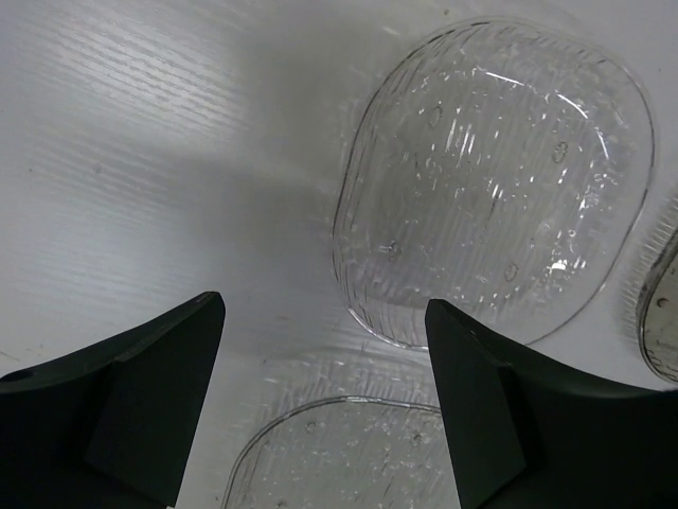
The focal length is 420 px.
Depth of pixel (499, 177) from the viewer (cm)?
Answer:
~19.6 centimeters
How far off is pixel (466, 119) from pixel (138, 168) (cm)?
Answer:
~14.1 centimeters
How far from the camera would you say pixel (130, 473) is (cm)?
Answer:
~8.7 centimeters
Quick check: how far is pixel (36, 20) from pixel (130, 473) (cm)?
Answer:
~15.5 centimeters
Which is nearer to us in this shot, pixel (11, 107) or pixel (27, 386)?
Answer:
pixel (27, 386)
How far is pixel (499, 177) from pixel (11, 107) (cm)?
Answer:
~20.3 centimeters
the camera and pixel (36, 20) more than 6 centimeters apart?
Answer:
yes
